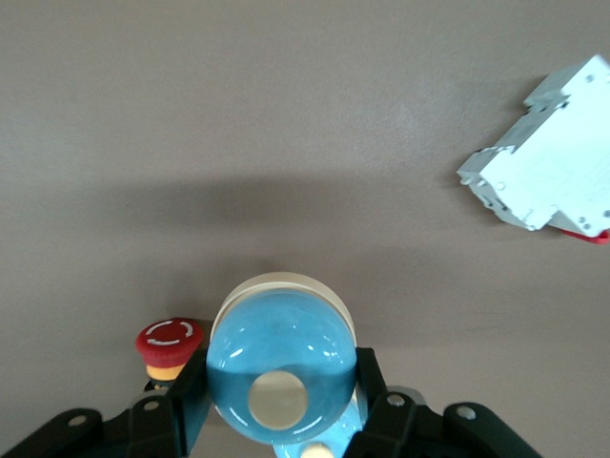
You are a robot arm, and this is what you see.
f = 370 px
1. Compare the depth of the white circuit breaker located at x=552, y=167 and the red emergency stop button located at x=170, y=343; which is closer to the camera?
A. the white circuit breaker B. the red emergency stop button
A.
